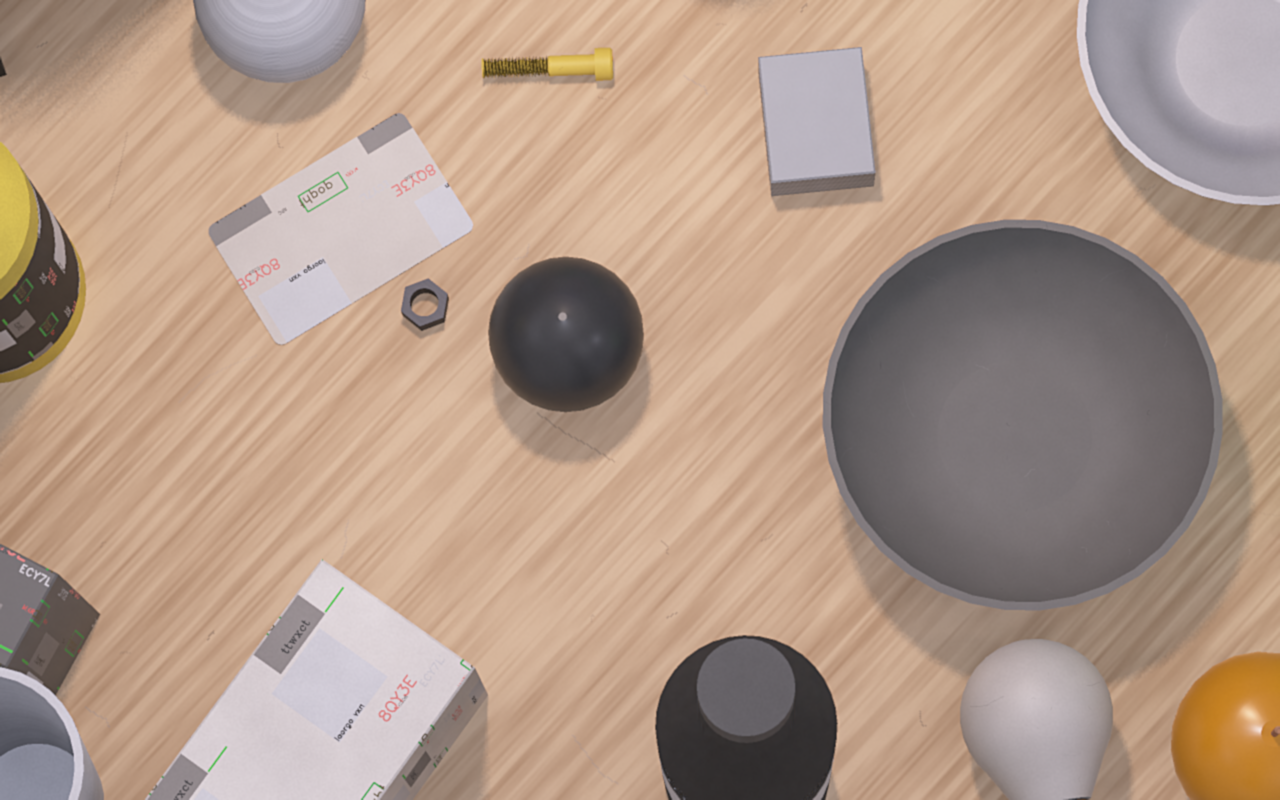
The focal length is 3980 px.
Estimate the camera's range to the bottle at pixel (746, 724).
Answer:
About 1.21 m.
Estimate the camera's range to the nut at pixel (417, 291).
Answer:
About 1.48 m.
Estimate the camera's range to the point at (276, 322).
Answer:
About 1.48 m.
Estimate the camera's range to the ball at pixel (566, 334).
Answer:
About 1.42 m.
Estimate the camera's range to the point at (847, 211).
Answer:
About 1.49 m.
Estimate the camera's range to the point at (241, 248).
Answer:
About 1.49 m.
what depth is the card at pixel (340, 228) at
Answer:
About 1.49 m.
